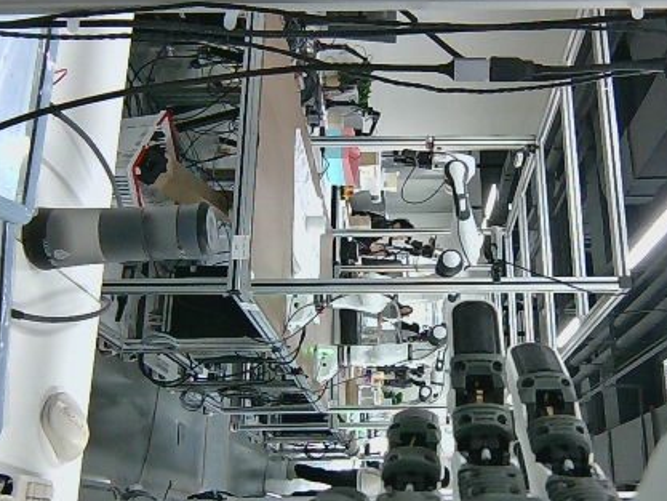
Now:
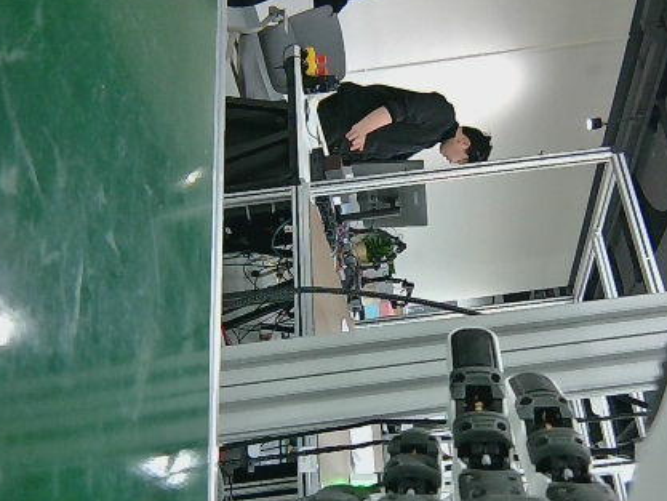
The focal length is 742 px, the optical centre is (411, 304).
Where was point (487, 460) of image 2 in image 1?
moved
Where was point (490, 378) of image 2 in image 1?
moved
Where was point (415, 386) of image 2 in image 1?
out of view
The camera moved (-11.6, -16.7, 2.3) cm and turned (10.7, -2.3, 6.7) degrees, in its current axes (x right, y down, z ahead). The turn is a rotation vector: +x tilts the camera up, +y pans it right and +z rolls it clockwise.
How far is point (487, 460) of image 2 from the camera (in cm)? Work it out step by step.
Match in image 1: it moved, so can't triangulate
Estimated depth ≈ 23.6 cm
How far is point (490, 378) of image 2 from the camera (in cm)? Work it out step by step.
Match in image 1: it moved, so can't triangulate
Estimated depth ≈ 26.0 cm
